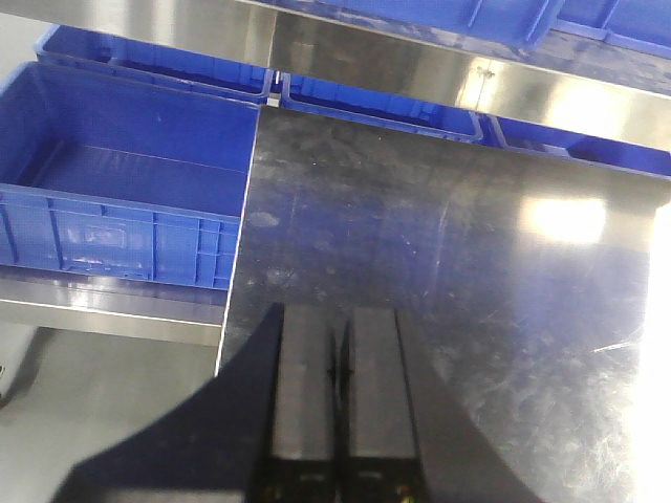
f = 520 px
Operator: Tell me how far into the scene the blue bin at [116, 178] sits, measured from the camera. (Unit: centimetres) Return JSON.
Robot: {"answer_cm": 93.6}
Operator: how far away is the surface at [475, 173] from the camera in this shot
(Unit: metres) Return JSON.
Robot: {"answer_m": 0.514}
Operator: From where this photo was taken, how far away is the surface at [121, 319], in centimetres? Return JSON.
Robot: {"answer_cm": 73.9}
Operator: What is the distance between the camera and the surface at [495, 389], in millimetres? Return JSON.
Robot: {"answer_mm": 347}
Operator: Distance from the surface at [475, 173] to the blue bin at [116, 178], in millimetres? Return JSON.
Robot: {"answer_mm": 671}
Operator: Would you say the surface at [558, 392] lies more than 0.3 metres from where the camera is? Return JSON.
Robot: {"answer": true}
